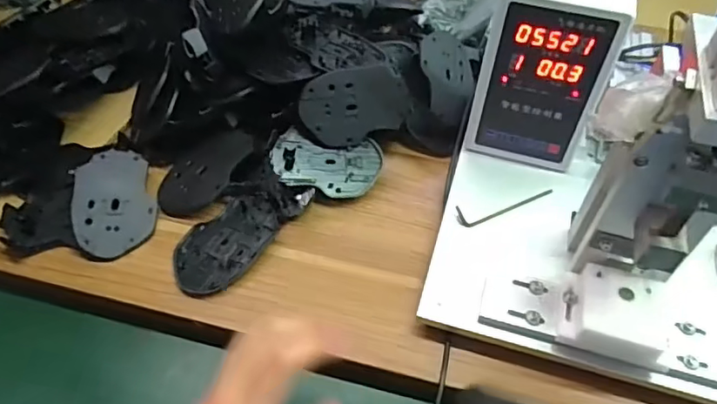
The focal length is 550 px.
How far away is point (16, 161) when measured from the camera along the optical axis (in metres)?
0.56

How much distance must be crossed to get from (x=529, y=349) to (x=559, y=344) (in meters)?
0.03

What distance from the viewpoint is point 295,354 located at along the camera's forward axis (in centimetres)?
33.1

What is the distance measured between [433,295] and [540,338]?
0.09 meters

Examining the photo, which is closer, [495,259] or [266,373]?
[266,373]

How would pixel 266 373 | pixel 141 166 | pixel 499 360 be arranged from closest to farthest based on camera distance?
pixel 266 373, pixel 499 360, pixel 141 166

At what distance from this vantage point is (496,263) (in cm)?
48.2

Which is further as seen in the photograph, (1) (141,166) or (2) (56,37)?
(2) (56,37)

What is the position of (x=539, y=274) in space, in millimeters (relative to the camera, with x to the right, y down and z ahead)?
(155, 62, 473)

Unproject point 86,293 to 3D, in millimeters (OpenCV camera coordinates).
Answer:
(-241, 82, 492)

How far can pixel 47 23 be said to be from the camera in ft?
2.22

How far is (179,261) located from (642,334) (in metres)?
0.39

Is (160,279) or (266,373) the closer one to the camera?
(266,373)

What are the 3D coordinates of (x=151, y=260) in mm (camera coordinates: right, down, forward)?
(-192, 54, 514)

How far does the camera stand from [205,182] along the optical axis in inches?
22.01

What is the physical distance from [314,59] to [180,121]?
0.15 meters

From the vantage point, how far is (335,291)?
0.47 metres

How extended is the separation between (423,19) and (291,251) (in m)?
0.40

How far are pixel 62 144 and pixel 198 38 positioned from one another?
188 mm

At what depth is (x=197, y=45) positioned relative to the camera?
557 mm

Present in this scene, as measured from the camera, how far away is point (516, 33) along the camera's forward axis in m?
0.47

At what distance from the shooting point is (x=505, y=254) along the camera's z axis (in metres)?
0.49

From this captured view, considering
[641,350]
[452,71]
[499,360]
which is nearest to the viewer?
[641,350]
